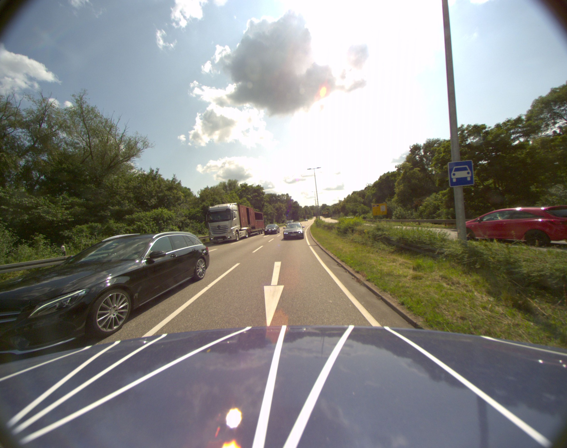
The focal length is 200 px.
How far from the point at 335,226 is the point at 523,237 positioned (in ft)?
40.3

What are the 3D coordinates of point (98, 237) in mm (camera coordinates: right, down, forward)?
(-16879, 995, 18036)

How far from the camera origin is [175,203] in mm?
26336

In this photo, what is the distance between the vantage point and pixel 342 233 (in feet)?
50.1

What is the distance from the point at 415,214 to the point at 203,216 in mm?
30326

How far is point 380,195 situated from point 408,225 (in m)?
54.1

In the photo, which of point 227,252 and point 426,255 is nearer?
point 426,255

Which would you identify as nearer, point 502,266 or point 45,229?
point 502,266

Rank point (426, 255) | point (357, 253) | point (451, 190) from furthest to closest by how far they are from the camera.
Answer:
point (357, 253)
point (426, 255)
point (451, 190)

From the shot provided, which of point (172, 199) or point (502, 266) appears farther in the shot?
point (172, 199)

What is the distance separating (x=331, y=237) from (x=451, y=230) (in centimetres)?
1159

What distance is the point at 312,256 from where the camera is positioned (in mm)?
9662

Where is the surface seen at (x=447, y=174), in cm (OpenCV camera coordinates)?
(386, -124, 472)

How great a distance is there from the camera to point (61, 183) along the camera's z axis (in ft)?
67.2

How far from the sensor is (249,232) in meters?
25.3

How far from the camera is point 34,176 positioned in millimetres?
23040

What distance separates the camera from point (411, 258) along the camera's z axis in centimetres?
631

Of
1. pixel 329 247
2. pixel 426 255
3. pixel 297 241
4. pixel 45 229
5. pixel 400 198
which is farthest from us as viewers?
pixel 400 198

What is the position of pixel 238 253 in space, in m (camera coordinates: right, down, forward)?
(-2.74, 1.60, 11.76)

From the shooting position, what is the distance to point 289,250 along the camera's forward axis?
1203 cm

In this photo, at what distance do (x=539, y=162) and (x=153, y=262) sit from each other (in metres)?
23.4

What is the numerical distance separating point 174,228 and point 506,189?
3031 cm

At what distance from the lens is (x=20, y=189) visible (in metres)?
17.1
